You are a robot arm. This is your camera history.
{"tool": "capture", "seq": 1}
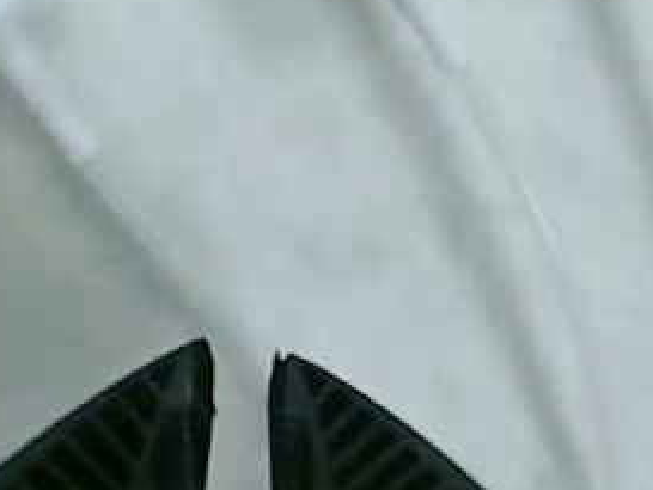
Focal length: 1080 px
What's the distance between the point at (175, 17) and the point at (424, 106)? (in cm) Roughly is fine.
3 cm
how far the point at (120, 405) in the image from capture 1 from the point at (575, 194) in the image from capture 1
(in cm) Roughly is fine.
7 cm
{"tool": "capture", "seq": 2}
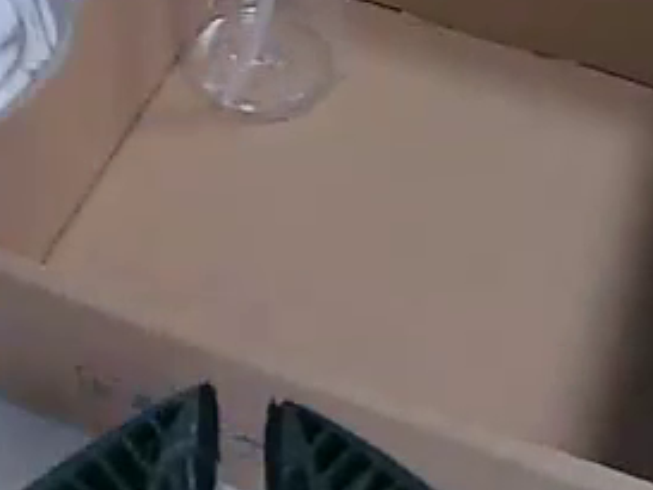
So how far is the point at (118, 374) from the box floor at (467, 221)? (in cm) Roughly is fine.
10 cm
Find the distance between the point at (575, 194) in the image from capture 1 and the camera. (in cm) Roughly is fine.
15 cm
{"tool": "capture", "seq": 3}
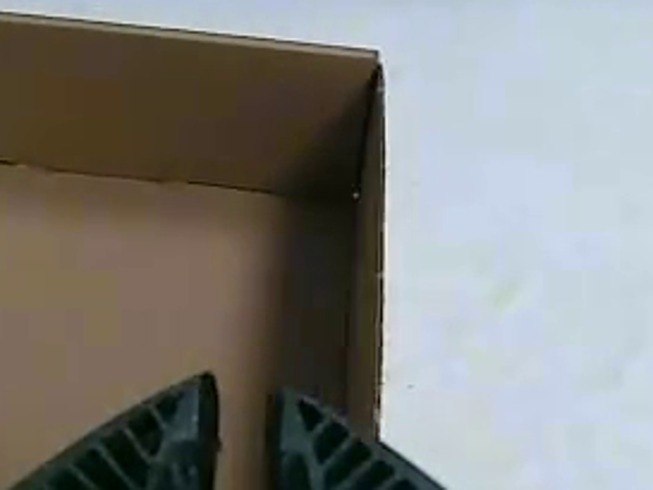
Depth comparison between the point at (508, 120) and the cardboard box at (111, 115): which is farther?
the point at (508, 120)
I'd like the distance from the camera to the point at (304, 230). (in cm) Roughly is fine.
32 cm
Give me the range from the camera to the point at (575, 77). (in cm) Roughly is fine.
39 cm
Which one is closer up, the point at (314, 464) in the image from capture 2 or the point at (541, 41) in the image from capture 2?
the point at (314, 464) in the image from capture 2
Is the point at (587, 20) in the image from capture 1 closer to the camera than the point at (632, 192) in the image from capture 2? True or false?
true
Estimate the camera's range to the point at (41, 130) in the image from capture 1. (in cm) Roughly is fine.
14 cm
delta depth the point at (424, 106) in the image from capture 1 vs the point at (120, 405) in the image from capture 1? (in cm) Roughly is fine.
2 cm
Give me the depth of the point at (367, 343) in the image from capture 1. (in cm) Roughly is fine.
15 cm
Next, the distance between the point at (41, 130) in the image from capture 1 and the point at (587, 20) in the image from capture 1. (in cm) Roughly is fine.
7 cm
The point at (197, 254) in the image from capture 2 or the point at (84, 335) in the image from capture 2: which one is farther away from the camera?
the point at (197, 254) in the image from capture 2
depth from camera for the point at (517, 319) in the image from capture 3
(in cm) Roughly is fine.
30 cm
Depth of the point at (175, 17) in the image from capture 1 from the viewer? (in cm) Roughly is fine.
14 cm
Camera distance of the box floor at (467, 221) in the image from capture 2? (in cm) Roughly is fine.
27 cm
